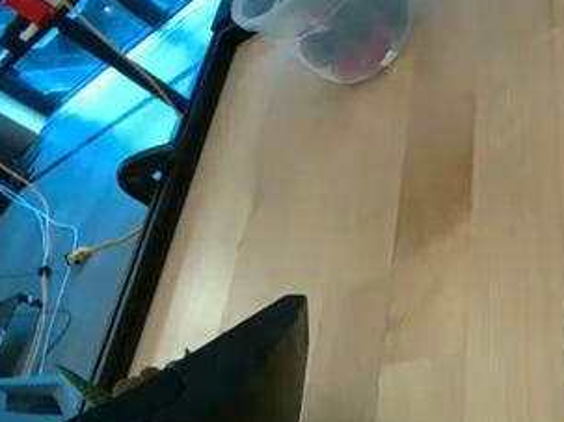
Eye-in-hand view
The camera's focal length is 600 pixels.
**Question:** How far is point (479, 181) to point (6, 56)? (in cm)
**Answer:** Straight line: 247.5 cm.

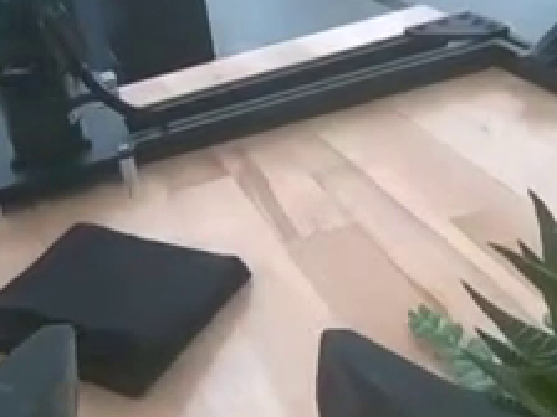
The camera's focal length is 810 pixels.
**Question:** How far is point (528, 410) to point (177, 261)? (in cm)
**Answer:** Straight line: 24.5 cm.

